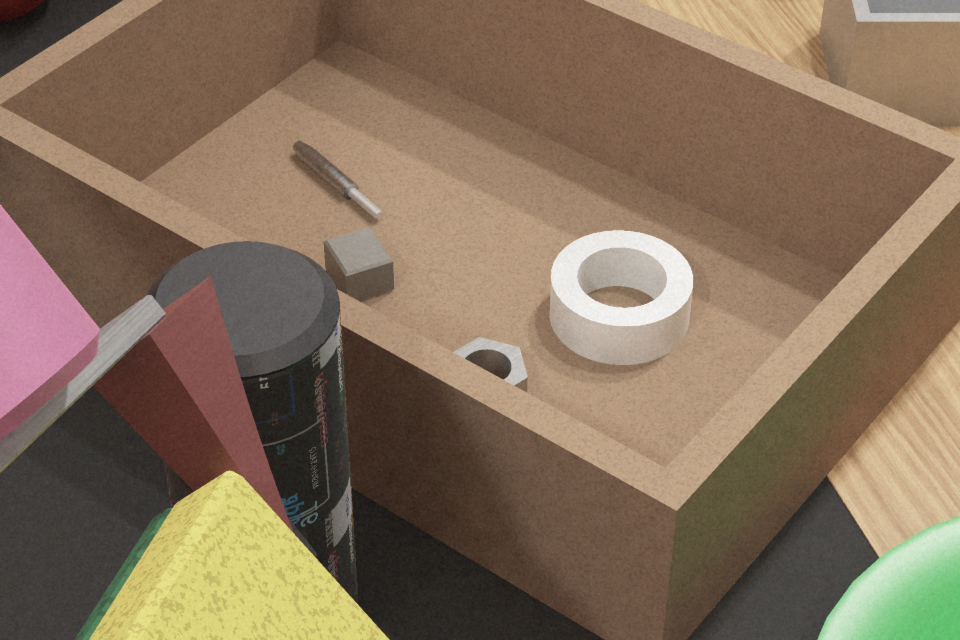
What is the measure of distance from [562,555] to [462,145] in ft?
0.769

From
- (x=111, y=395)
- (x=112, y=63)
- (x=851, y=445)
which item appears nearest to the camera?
(x=111, y=395)

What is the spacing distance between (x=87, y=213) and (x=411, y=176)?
0.151m

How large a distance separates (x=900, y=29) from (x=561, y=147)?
0.140 m

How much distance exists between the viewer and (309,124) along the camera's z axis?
78.6cm

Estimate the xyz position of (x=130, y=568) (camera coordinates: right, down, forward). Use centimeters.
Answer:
(-7.1, 5.0, 39.3)

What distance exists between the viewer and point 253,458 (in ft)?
1.379

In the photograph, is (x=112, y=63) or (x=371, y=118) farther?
(x=371, y=118)

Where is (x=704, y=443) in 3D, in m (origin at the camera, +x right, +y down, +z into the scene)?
(0.065, 0.036, 0.562)

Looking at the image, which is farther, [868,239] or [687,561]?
[868,239]

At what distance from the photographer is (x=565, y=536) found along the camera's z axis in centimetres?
58.5

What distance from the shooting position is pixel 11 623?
608mm

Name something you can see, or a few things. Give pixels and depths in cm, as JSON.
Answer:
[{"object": "block", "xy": [359, 264], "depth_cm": 70.1}, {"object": "plug", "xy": [334, 177], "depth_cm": 75.2}]

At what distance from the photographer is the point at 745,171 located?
722 mm

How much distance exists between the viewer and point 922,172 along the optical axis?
0.669m

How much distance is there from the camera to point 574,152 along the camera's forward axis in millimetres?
774

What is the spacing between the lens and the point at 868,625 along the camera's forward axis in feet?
1.940

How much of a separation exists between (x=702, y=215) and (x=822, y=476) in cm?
13.6
